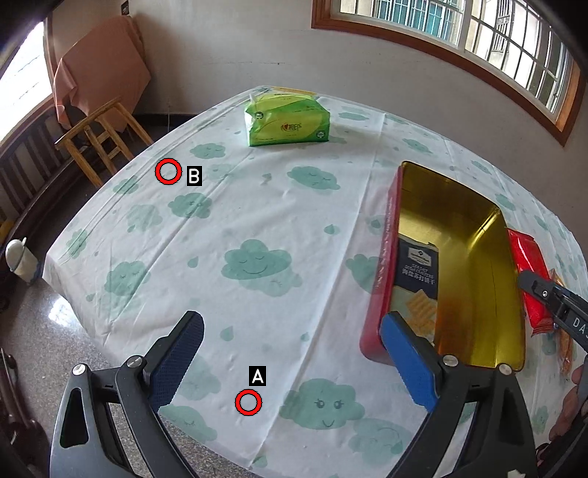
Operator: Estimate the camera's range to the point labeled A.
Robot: 14.8cm, roughly.
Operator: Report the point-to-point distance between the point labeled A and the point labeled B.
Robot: They're about 33.0cm apart.
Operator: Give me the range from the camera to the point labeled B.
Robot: 30.3cm.
